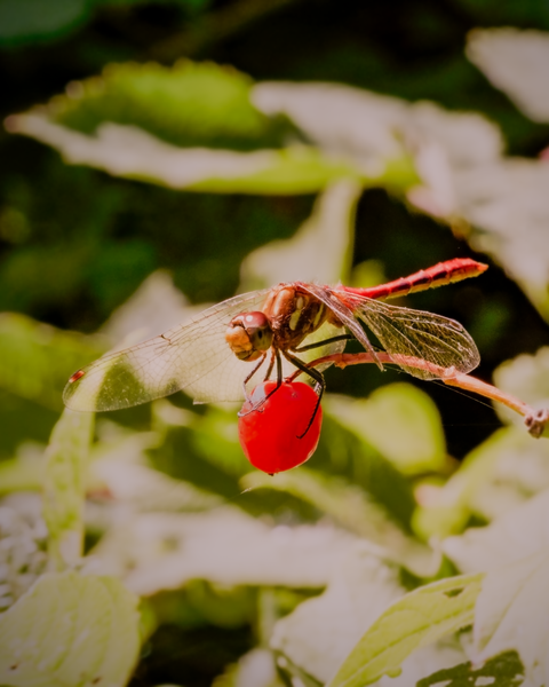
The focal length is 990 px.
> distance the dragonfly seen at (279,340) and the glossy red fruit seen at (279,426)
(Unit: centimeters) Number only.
0.9
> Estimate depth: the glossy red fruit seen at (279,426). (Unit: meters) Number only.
0.080
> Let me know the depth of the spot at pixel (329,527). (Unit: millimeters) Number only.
110
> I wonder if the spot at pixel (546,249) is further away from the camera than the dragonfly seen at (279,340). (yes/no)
yes
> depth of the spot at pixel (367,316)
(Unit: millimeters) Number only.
86
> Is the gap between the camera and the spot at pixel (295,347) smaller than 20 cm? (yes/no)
yes
